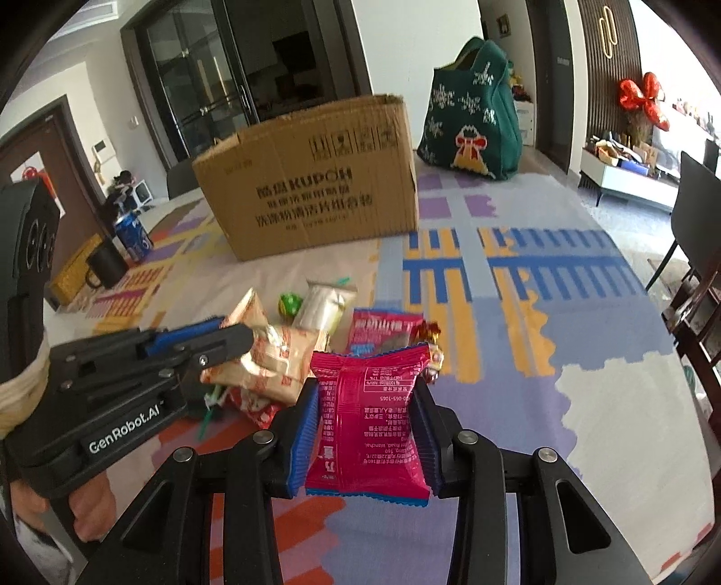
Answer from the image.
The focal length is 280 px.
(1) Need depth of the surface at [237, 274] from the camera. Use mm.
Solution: Seen from the camera, the surface at [237, 274] lies at a depth of 321 millimeters.
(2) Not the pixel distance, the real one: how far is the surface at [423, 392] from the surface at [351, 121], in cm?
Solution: The surface at [351, 121] lies at a distance from the surface at [423, 392] of about 23.0 centimeters.
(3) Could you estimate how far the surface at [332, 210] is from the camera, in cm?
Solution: Seen from the camera, the surface at [332, 210] lies at a depth of 28.1 centimeters.
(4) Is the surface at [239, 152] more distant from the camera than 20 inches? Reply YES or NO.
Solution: NO
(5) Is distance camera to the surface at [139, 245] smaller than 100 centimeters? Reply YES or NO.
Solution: YES
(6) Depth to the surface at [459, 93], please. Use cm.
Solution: The z-distance from the camera to the surface at [459, 93] is 30.4 centimeters.
